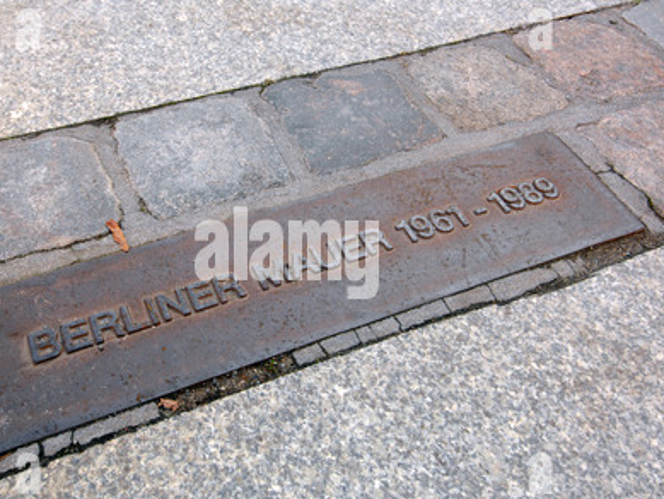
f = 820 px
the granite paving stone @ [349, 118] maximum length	19.4 cm
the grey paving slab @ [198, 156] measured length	16.2 cm
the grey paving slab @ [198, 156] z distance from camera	85.1 cm
